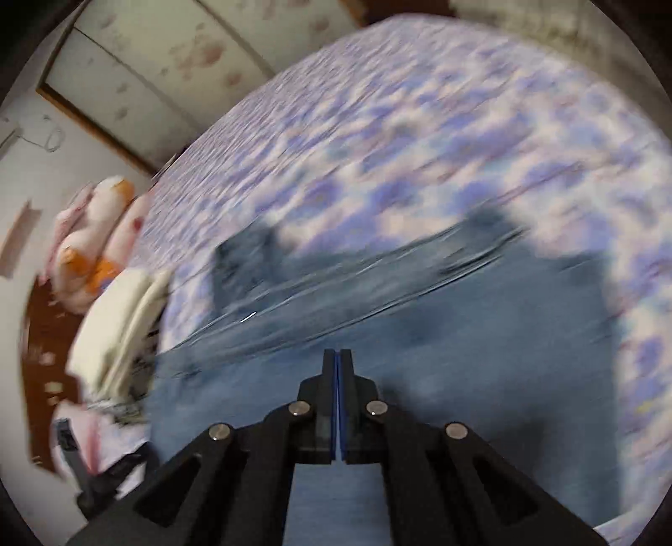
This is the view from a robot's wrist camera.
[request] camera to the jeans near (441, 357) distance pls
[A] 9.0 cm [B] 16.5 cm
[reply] [B] 16.5 cm
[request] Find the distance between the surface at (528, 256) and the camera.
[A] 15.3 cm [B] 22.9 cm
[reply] [A] 15.3 cm
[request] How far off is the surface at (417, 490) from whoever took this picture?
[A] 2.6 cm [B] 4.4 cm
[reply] [B] 4.4 cm
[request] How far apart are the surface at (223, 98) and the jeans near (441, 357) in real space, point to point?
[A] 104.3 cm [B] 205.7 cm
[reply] [B] 205.7 cm
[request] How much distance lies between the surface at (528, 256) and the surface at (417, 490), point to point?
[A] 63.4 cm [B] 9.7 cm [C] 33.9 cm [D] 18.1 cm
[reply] [D] 18.1 cm
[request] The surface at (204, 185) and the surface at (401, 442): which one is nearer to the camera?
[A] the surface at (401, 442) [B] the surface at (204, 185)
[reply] [A] the surface at (401, 442)
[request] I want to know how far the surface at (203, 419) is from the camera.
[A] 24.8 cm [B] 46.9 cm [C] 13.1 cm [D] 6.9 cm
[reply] [A] 24.8 cm
